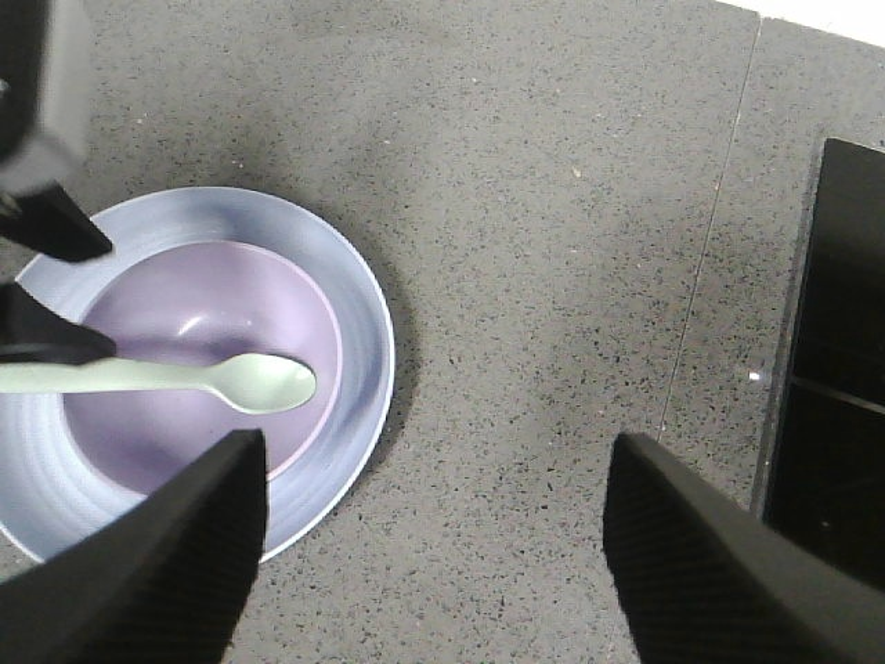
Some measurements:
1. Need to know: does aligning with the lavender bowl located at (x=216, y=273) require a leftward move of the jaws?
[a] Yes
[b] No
[a]
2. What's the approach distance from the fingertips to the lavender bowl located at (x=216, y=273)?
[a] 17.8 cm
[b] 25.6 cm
[b]
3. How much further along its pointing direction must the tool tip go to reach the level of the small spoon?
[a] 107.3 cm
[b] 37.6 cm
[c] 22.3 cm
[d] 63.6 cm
[c]
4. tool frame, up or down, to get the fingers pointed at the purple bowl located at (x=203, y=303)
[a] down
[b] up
[a]
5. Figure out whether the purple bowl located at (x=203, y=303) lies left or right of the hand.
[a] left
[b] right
[a]
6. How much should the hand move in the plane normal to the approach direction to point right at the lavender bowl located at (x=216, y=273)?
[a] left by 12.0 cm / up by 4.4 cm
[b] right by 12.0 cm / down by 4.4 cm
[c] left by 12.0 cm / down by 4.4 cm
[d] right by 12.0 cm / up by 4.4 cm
[c]
